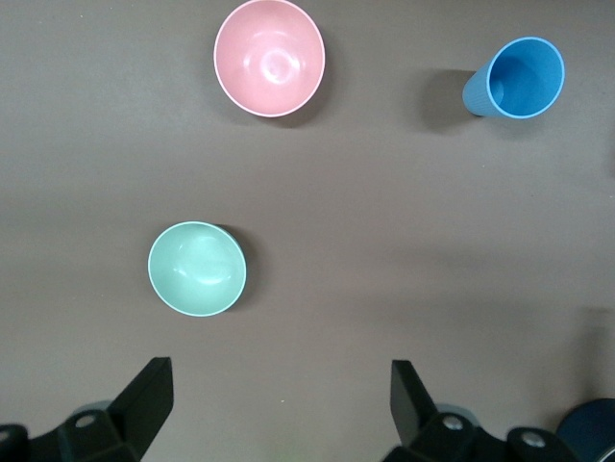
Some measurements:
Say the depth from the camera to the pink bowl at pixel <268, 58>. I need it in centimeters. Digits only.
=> 48.9
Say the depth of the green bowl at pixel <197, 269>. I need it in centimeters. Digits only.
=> 55.7
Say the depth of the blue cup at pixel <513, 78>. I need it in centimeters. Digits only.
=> 46.5
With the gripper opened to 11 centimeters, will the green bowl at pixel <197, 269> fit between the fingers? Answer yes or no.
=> No
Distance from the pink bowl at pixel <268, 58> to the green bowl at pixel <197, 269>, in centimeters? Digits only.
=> 31.4
